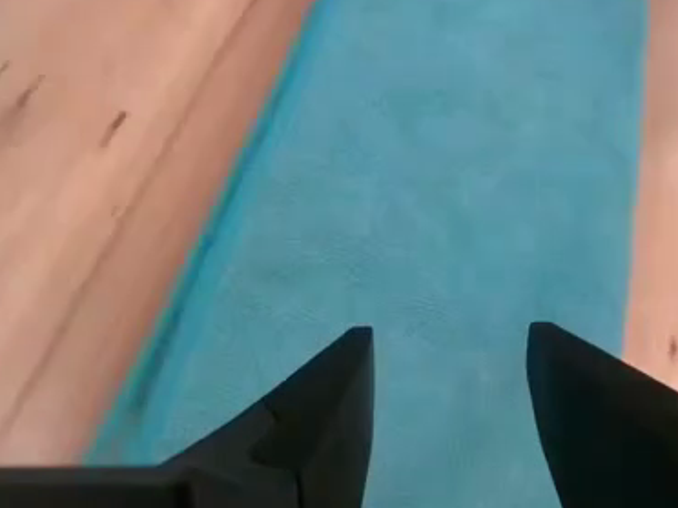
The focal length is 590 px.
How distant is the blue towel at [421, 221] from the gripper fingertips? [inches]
~4.2 in

